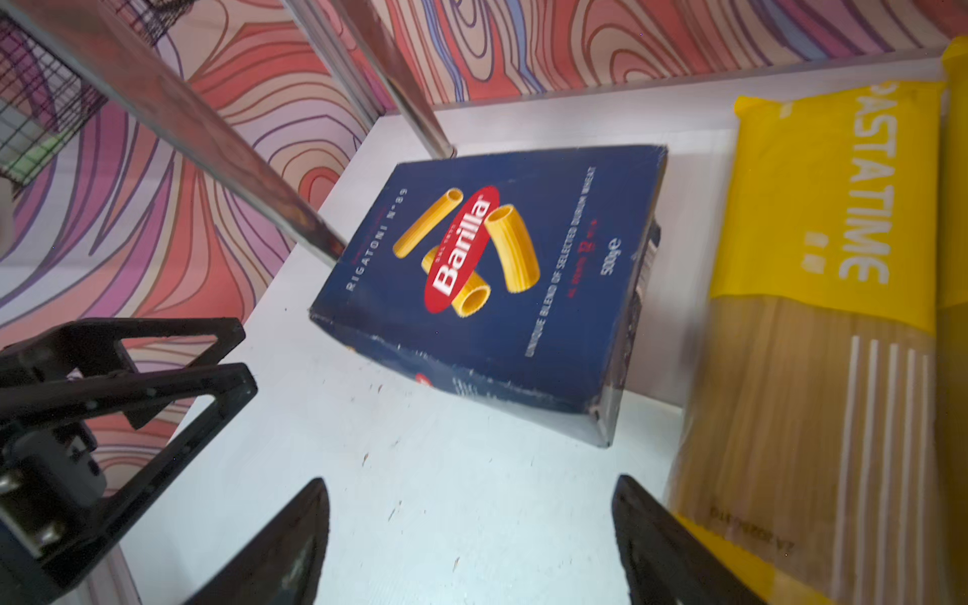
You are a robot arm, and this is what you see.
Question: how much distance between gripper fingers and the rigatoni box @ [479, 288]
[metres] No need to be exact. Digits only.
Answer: 0.11

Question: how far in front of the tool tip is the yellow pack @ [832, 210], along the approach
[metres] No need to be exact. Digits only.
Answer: 0.11

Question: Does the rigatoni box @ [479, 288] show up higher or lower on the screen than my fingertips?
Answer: higher

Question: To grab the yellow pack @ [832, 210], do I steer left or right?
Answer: right

